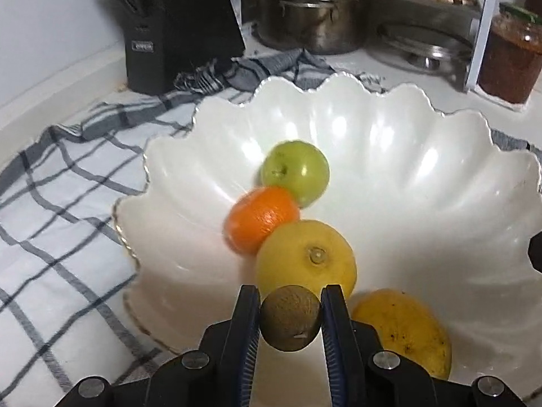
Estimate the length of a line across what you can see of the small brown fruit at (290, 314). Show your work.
Physical span: about 2.3 cm
Endpoints: (290, 284), (290, 352)
Span in the image = 352 - 284 = 68 px
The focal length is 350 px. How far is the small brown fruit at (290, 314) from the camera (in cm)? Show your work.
Distance = focal length * physical span / span in the image = 350 * 2.3 / 68 = 11.8 cm
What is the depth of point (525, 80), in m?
0.398
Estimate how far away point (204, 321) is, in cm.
16.9
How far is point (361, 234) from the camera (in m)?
0.250
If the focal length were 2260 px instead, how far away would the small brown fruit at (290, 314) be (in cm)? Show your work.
Distance = focal length * physical span / span in the image = 2260 * 2.3 / 68 = 76.4 cm
